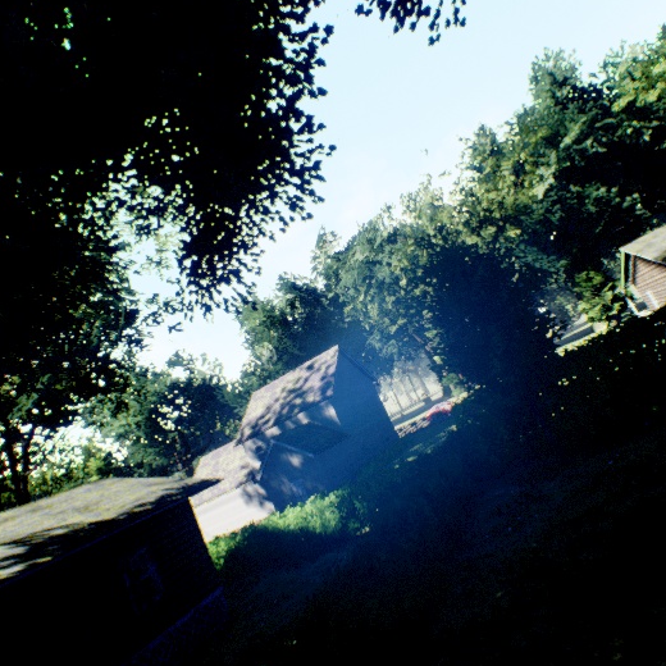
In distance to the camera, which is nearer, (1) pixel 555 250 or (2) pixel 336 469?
(2) pixel 336 469

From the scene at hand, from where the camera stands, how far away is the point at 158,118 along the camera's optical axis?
12.5 meters

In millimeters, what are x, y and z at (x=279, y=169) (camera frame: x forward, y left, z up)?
(11805, 1488, 4647)

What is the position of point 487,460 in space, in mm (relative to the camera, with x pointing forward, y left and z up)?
(15073, -5823, -4803)

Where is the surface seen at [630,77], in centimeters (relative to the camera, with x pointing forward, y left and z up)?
(5438, -4130, 3535)

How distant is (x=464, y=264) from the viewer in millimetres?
13621

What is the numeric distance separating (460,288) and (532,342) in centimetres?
294

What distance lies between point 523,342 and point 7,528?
16967mm

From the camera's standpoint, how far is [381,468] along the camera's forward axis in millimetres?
32315

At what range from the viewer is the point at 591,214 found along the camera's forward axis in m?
55.7

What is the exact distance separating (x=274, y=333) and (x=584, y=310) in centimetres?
5205

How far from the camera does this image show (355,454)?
1314 inches

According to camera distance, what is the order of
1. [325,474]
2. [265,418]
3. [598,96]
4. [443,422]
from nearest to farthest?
[325,474]
[265,418]
[443,422]
[598,96]

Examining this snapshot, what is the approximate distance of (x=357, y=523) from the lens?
57.2ft

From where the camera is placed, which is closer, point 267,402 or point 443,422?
point 267,402

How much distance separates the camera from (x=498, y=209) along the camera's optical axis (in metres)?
36.5

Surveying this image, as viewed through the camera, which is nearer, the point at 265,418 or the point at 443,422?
the point at 265,418

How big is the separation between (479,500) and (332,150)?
1248 cm

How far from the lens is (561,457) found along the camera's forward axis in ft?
43.4

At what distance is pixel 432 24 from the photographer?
10253 millimetres

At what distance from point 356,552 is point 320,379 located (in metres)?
28.0

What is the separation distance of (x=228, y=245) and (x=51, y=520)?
1066 cm

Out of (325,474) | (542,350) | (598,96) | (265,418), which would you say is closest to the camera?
(542,350)
